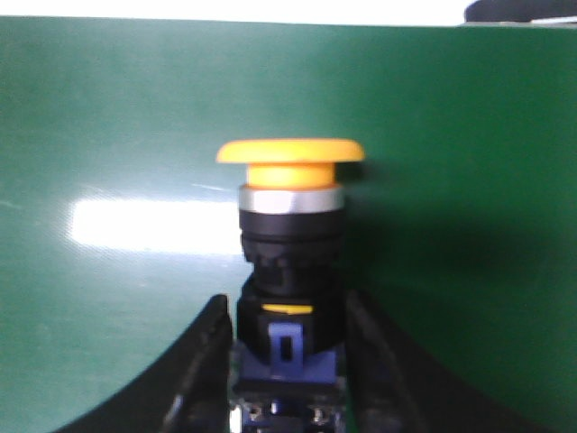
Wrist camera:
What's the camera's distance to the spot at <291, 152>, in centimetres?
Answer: 10.4 centimetres
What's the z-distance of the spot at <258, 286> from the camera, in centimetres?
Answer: 11.1 centimetres
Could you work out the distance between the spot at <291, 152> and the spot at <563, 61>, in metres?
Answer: 0.103 metres
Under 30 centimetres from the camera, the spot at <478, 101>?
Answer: Yes
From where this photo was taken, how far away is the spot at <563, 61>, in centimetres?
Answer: 14.5 centimetres
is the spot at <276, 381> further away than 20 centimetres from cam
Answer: No
